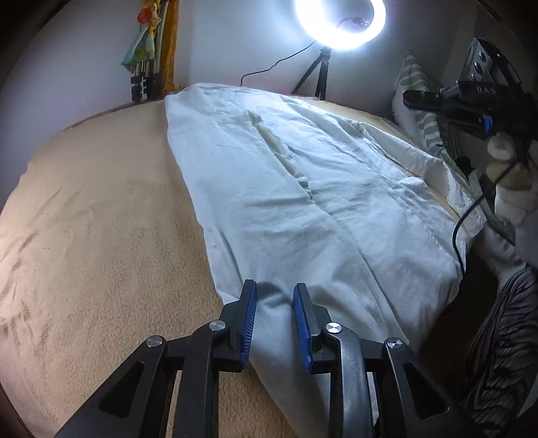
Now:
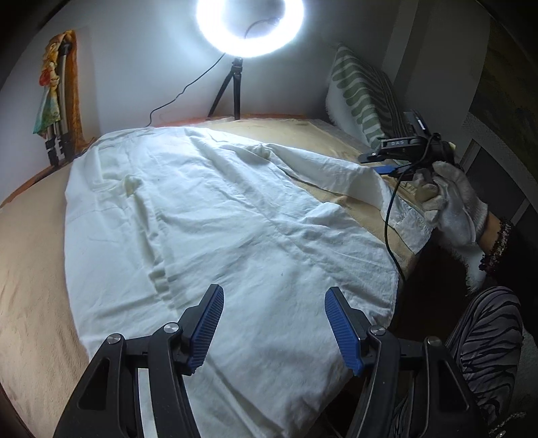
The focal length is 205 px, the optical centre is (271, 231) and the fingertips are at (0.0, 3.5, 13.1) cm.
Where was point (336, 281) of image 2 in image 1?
[430, 230]
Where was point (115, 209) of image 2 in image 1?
[241, 130]
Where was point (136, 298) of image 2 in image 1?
[288, 196]
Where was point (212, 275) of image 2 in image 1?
[348, 197]
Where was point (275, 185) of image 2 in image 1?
[372, 154]
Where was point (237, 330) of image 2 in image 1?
[380, 238]
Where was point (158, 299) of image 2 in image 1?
[312, 202]
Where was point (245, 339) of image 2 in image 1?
[388, 246]
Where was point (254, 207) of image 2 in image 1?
[364, 163]
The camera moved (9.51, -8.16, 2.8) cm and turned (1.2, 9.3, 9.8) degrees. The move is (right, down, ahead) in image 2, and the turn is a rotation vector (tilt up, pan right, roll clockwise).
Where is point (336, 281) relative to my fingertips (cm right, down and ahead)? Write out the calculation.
Same point in image 1: (430, 230)
Lens distortion: too large to triangulate
Estimated depth ≈ 20.6 cm
Right of the camera ≈ 7.0 cm
Down from the camera ≈ 5.3 cm
Offset = (right, down, depth) − fingertips = (7.0, 5.3, 20.6) − (0.0, 3.5, 13.1) = (7.0, 1.8, 7.5) cm
Is that point where the fingertips would close? no
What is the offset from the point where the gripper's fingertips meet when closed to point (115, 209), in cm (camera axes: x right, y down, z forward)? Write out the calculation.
Same point in image 1: (241, 130)
Lens distortion: too large to triangulate
Estimated depth ≈ 19.6 cm
Right of the camera ≈ -18.9 cm
Down from the camera ≈ -2.7 cm
Offset = (right, down, depth) − fingertips = (-18.9, -2.7, 19.6) − (0.0, 3.5, 13.1) = (-18.9, -6.2, 6.5) cm
Is that point where the fingertips would close? no
